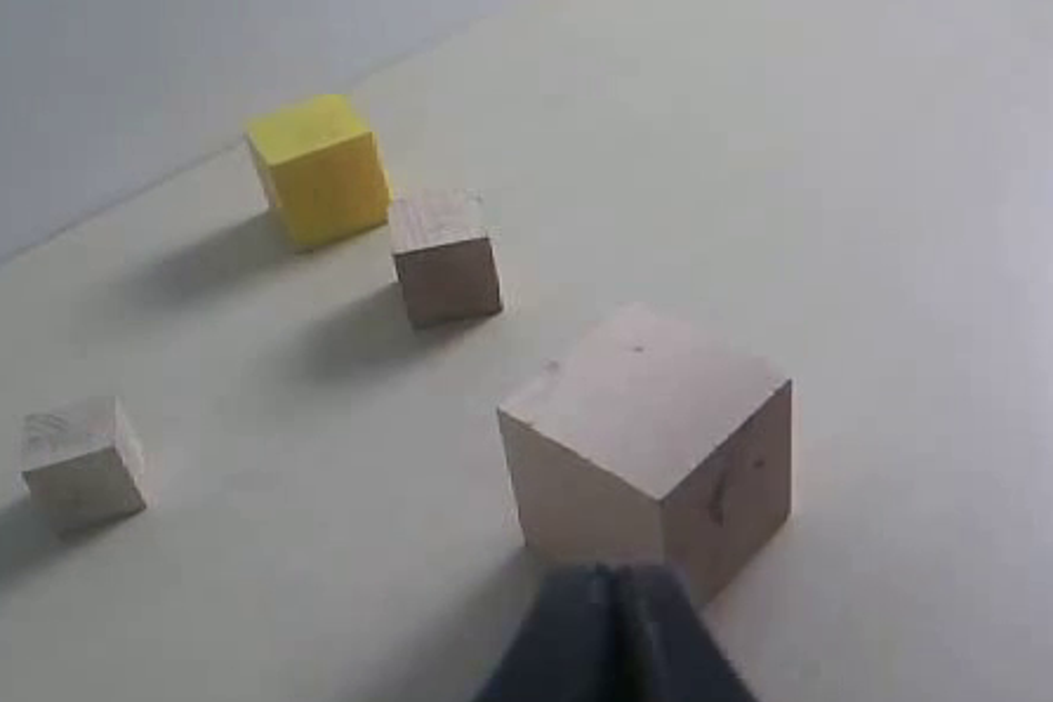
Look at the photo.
In the comparison between the large pale cube at x=646, y=448 and the yellow cube at x=319, y=170, the closer to the camera is the large pale cube.
Width-wise, the yellow cube at x=319, y=170 comes in at 2.7 inches.
When the tiny pale cube at x=83, y=465 and the medium-small pale cube at x=446, y=253 are compared by distance to the camera, the closer is the tiny pale cube.
